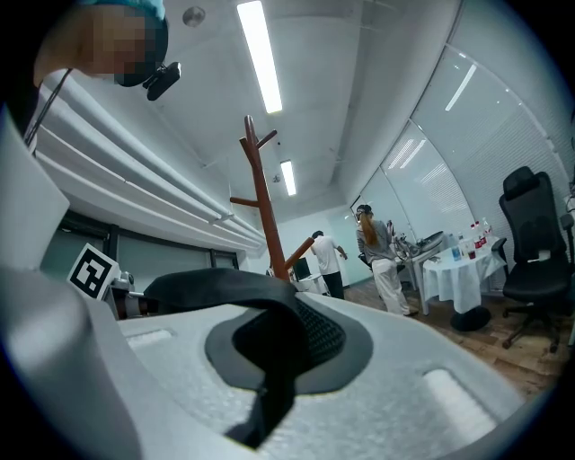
Let me know the depth of the coat rack at (x=261, y=202).
Roughly 0.35 m.
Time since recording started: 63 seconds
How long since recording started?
63 seconds.
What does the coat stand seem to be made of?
Brown wood.
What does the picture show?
A wide-angle view of an office-like room with a wooden coat stand, a black strap-like item up close, people standing in the back, and a table and black chair on the right.
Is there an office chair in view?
Yes, a black one.
